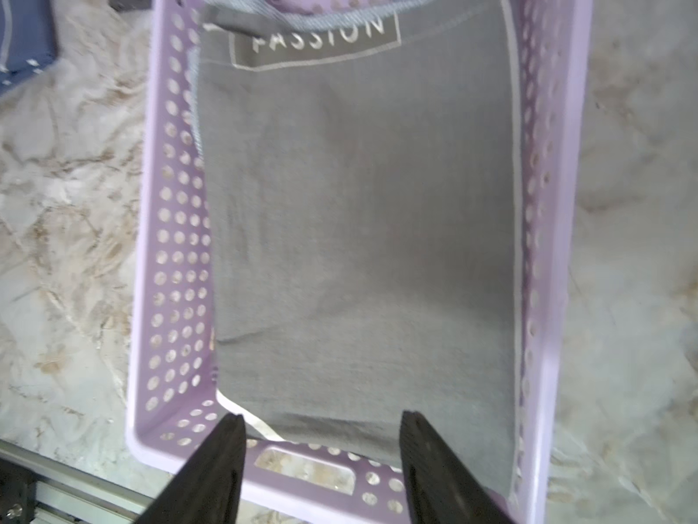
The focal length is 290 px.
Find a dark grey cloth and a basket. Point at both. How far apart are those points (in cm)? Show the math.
Dark grey cloth: pixel (360, 157), depth ≈ 18.1 cm
Basket: pixel (171, 390), depth ≈ 23.0 cm
Gap across the image ≈ 20.9 cm
Depth gap = 23.0 - 18.1 = 4.9 cm
Distance = sqrt(gap across the image^2 + depth gap^2) = sqrt(20.9^2 + 4.9^2) = 21.5 cm
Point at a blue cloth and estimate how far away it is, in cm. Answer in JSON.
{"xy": [3, 37], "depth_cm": 34.9}
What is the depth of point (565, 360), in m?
0.208
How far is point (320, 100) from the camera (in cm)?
18.6
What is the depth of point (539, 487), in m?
0.146
